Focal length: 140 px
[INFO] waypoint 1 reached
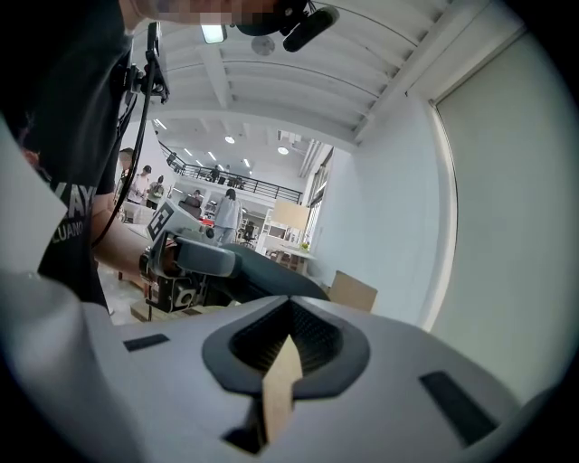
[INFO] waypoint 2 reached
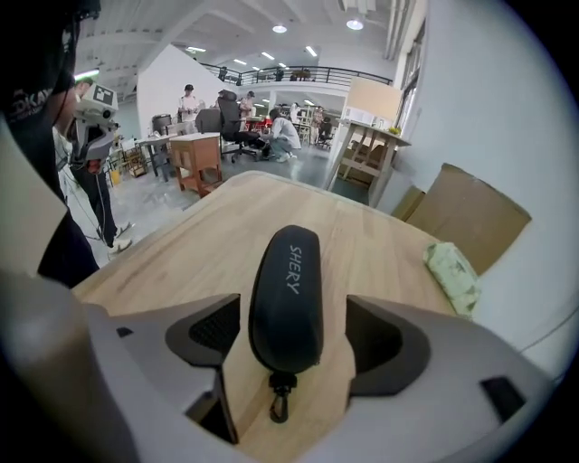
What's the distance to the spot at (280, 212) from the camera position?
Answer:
28.9 centimeters
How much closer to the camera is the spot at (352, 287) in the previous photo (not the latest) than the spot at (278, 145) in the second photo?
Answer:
95.3 centimeters
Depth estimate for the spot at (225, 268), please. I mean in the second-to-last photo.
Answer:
11.9 centimeters
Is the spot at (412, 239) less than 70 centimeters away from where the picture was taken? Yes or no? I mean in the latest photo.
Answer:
yes
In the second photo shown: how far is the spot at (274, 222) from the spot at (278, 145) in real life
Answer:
221.5 centimeters
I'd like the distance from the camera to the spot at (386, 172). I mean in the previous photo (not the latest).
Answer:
113.8 centimeters
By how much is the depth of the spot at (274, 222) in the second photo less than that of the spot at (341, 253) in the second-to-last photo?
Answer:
128.3 centimeters
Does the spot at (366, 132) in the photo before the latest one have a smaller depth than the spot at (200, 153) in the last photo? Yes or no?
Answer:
no
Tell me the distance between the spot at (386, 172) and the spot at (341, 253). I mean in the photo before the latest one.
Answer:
101.4 centimeters
